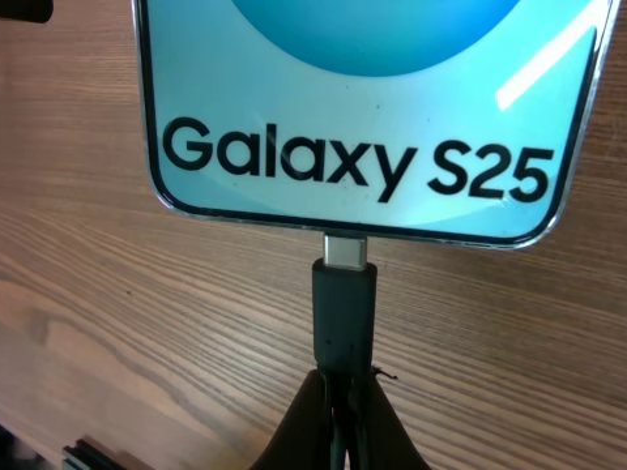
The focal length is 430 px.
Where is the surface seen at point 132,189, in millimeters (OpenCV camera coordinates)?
(-157, -39, 380)

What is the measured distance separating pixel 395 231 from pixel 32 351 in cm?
56.1

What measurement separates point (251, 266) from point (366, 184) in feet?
0.854

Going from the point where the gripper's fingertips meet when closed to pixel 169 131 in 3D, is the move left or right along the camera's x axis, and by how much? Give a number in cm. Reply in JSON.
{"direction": "left", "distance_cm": 2.9}

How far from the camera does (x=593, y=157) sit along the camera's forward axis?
198 mm

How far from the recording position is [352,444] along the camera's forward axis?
0.087m

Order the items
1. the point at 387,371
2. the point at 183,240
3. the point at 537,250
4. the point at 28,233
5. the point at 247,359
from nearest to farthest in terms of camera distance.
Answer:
1. the point at 537,250
2. the point at 387,371
3. the point at 247,359
4. the point at 183,240
5. the point at 28,233

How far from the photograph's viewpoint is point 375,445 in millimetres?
60

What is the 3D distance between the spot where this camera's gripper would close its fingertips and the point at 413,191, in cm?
5.2

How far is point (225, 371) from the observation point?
0.344 m

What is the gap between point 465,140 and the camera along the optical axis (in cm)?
6.0

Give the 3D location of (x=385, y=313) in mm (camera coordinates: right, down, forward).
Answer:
(46, 50, 265)

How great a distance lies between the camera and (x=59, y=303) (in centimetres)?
45.9

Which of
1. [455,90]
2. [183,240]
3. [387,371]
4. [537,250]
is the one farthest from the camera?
[183,240]

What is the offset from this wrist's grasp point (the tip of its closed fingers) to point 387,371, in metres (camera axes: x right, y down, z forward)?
(0.041, 0.053, 0.174)

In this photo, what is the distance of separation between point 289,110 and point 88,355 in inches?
18.14

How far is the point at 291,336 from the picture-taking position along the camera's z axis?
30.5 cm

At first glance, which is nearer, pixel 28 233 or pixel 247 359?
pixel 247 359

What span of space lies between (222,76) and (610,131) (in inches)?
8.07

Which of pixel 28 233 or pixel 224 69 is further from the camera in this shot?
pixel 28 233

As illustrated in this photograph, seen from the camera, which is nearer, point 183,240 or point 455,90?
point 455,90

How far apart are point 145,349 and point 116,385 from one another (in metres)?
0.064

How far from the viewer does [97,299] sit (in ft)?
1.390

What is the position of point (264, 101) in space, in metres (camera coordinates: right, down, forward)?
(-0.007, -0.020, 0.065)

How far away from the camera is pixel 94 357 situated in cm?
43.7

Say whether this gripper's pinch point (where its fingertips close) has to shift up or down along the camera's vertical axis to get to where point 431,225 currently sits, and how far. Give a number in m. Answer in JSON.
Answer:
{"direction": "up", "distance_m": 0.036}

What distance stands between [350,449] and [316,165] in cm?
6.0
